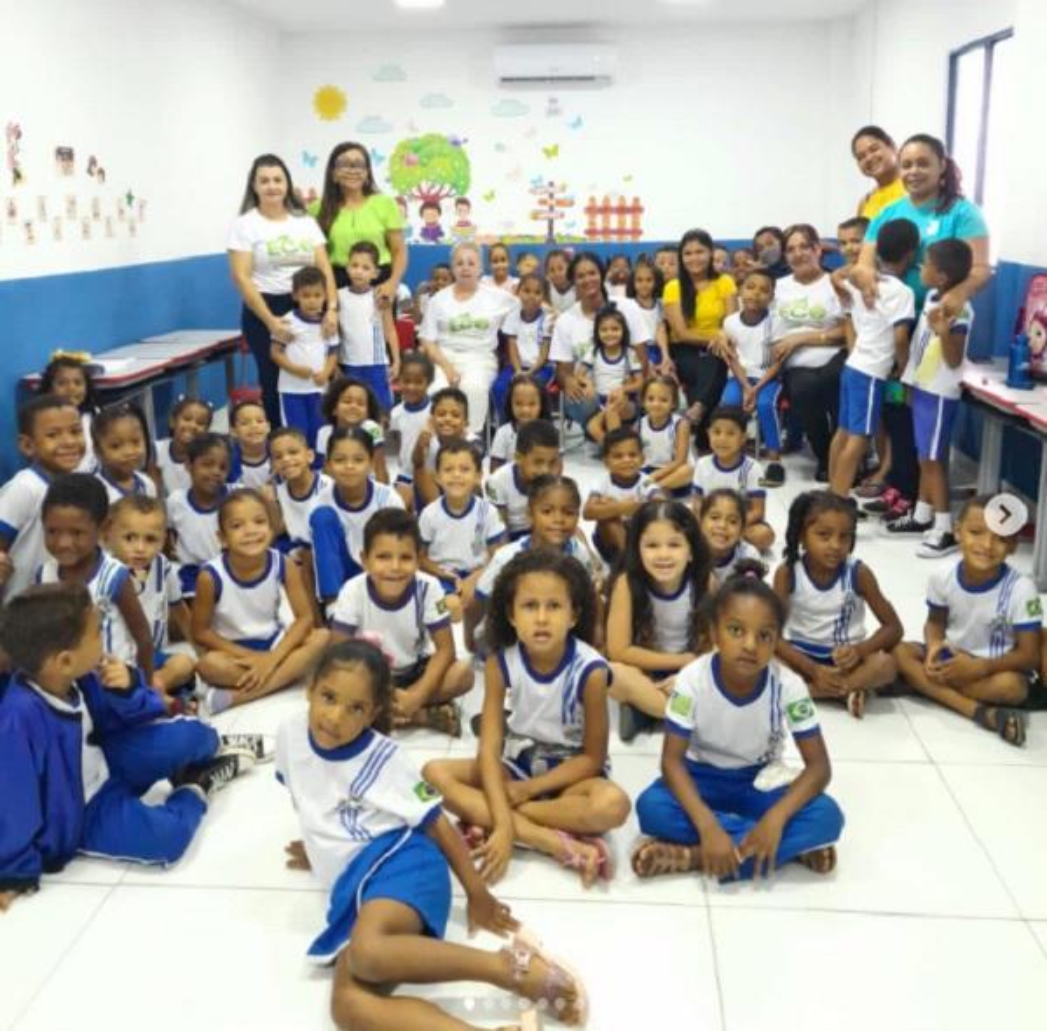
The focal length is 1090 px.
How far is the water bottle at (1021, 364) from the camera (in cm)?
412.1
